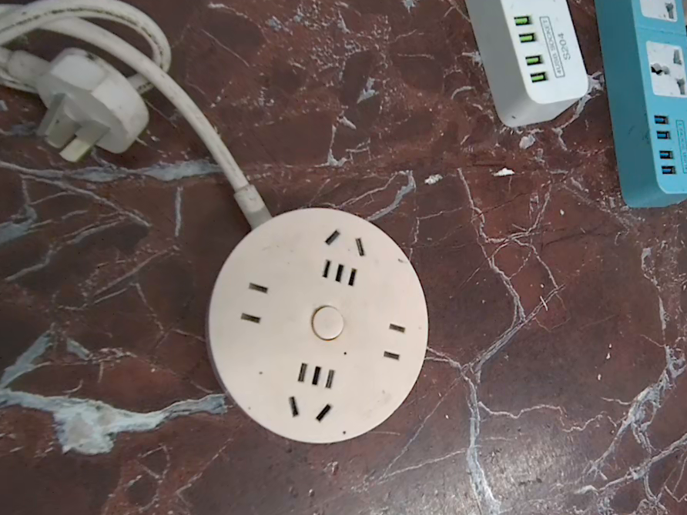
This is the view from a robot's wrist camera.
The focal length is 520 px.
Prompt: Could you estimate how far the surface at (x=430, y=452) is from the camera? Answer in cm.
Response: Approx. 27.1 centimetres

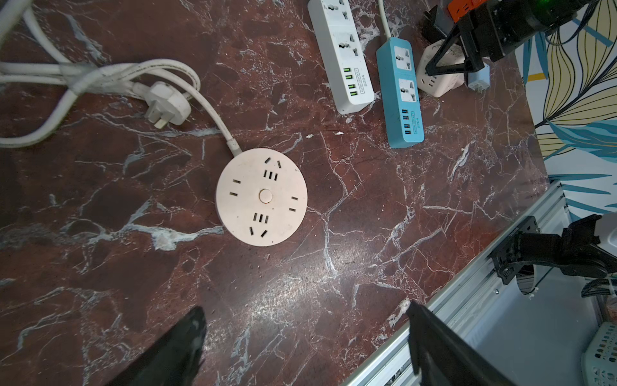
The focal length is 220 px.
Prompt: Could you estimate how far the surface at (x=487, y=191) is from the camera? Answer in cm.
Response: Approx. 47.2 centimetres

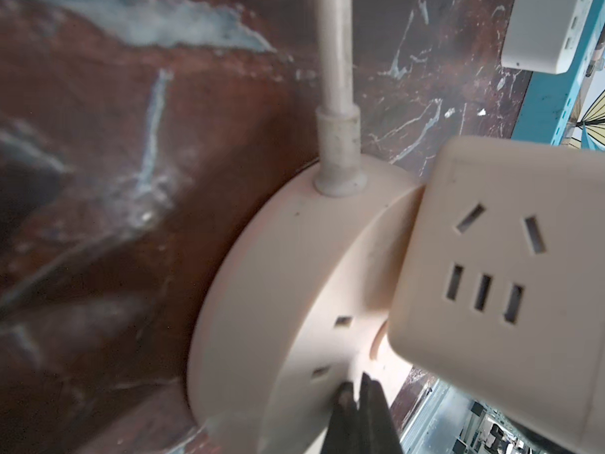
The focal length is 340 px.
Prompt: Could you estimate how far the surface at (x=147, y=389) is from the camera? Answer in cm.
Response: Approx. 8.8 centimetres

